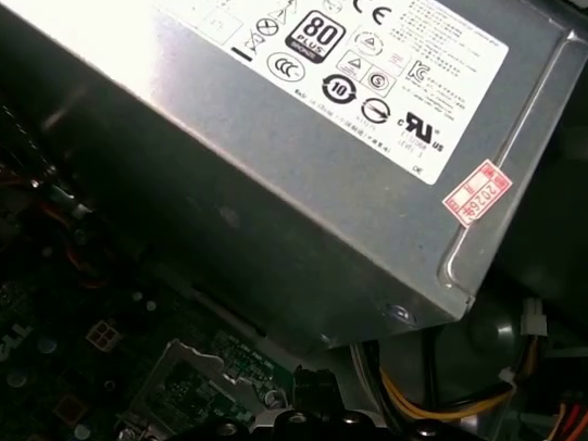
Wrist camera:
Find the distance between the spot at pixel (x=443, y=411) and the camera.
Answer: Around 16.3 centimeters.
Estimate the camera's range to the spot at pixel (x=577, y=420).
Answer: Roughly 17.3 centimeters.
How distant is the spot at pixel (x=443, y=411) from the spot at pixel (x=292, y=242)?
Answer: Straight line: 11.6 centimeters.
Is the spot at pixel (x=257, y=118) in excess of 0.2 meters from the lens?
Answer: no
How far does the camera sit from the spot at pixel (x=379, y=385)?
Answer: 19.0 centimeters.
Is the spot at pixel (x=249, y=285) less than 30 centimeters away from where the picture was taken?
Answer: yes
